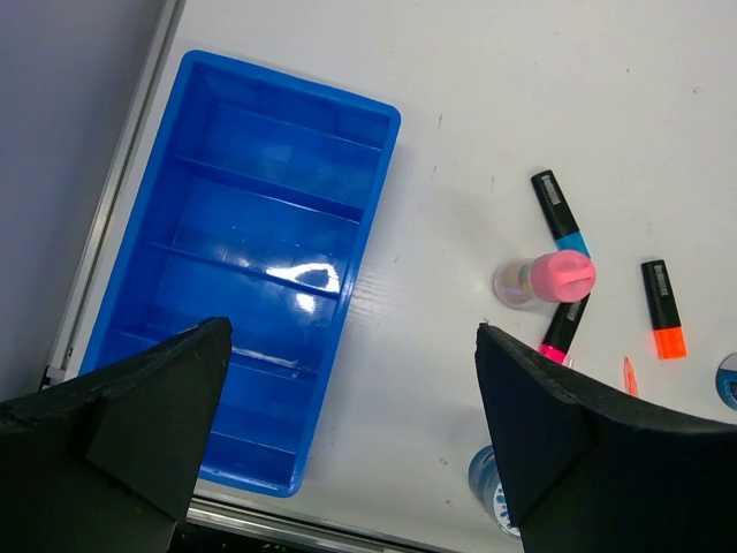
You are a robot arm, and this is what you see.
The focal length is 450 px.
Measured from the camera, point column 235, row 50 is 48.1 cm away.
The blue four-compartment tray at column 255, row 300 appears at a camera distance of 45.8 cm.
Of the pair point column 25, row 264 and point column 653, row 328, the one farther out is point column 653, row 328.
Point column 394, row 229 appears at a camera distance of 47.6 cm.
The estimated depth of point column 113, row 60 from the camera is 46.2 cm.
